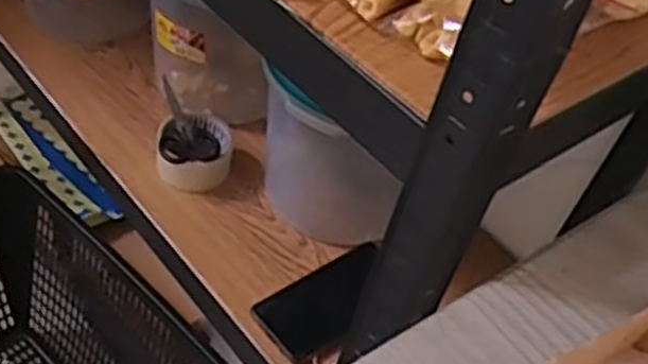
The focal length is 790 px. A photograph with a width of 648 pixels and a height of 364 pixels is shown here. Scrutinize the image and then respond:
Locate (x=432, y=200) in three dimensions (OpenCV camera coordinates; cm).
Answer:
(6.5, 1.1, 49.5)

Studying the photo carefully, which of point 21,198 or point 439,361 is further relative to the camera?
point 21,198

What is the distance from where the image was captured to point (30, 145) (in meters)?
1.321

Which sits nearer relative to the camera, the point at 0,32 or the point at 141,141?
the point at 141,141

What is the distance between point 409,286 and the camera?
535 millimetres

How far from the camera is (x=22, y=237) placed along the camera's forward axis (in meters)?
1.211

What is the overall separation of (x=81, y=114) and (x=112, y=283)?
300 mm

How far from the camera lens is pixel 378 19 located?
0.526 meters

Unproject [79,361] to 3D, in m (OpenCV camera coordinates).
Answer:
(-0.412, 0.302, 1.287)

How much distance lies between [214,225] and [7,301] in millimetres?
577

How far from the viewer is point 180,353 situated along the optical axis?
3.703 feet

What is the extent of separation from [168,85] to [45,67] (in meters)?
0.213

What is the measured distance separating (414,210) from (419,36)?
0.358ft

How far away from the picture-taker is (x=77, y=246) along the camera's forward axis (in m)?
1.188

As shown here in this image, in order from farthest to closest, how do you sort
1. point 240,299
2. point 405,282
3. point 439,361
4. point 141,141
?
point 141,141
point 240,299
point 405,282
point 439,361

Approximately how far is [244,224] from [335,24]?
42.1cm

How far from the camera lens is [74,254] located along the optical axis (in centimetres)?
119.7

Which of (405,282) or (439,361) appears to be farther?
(405,282)

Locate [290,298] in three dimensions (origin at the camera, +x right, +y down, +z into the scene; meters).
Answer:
(-0.036, 0.121, 0.820)

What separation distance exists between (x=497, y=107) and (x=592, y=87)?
11.7 cm

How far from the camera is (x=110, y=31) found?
109.2 cm

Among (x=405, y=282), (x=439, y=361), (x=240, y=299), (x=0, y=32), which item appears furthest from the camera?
(x=0, y=32)

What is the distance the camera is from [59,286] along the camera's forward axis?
1.256 metres
